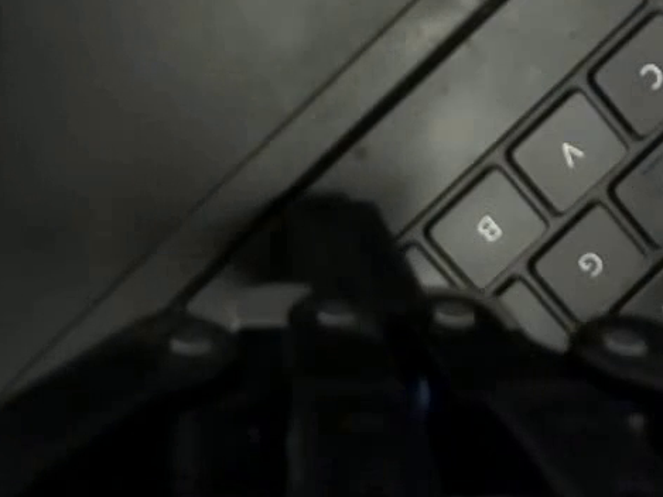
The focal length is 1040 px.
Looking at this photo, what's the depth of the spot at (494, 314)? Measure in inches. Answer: About 5.5 inches.
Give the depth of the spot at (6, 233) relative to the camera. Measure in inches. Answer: About 6.2 inches from the camera.
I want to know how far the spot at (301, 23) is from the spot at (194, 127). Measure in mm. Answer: That's roughly 24 millimetres.
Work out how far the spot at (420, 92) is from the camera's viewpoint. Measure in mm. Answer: I'd estimate 174 millimetres.
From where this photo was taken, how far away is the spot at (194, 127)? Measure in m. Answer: Maybe 0.163 metres.
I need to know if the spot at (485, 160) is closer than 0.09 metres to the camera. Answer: No
